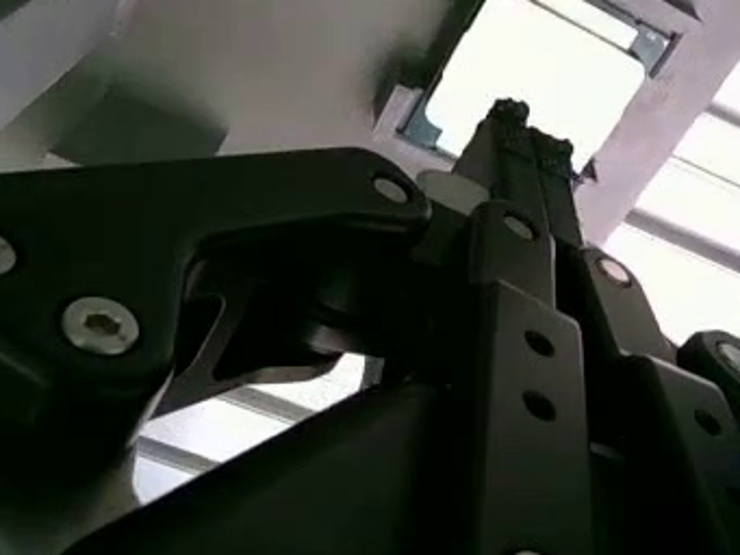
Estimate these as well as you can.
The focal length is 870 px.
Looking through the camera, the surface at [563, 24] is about 192 mm away.
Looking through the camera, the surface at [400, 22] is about 212 mm away.
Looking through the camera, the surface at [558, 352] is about 93 mm away.
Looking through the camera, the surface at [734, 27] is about 201 mm away.
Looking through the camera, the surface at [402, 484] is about 77 mm away.
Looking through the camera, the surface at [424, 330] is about 109 mm away.
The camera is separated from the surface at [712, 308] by 260 mm.
